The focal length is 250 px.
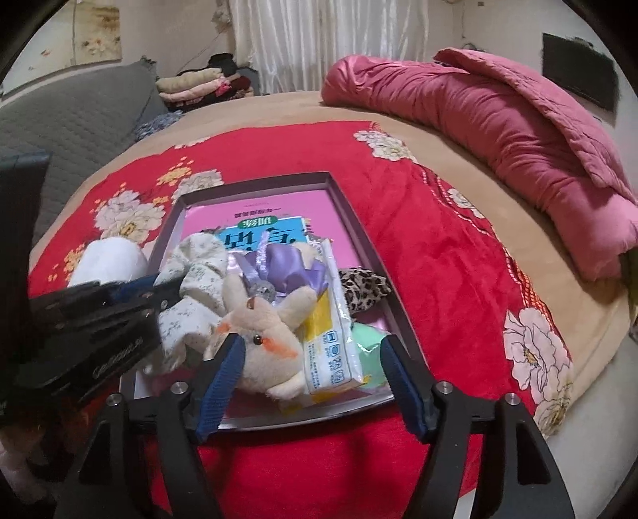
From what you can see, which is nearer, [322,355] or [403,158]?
[322,355]

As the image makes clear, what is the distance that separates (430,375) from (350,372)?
4.5cm

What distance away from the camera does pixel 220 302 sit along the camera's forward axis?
150mm

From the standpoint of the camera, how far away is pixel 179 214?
0.30m

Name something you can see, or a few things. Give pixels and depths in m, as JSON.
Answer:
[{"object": "white paper roll", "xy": [107, 259], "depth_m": 0.175}, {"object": "cream plush toy", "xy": [263, 339], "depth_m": 0.122}, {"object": "purple ribbon", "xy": [286, 271], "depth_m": 0.148}, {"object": "cream flowered cloth", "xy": [199, 259], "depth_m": 0.166}, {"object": "rolled pink quilt", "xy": [498, 119], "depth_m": 0.357}, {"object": "grey tray", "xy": [359, 235], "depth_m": 0.254}]

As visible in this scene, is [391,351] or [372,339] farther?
[372,339]

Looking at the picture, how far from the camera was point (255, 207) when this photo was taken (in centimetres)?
32.4

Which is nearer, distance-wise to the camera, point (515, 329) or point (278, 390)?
point (278, 390)

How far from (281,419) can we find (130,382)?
126mm

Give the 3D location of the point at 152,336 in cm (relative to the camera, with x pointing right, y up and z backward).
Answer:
(-7.8, -3.0, -9.7)

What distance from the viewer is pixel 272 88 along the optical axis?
2119mm

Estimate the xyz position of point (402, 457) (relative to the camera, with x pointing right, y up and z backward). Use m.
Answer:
(0.059, -0.124, -0.124)

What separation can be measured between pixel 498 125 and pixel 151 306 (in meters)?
0.66

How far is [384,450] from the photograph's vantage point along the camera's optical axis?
12.9 centimetres

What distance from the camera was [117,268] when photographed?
177 millimetres

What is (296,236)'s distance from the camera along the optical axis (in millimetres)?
281

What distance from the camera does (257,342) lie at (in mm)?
121

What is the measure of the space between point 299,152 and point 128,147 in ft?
3.85
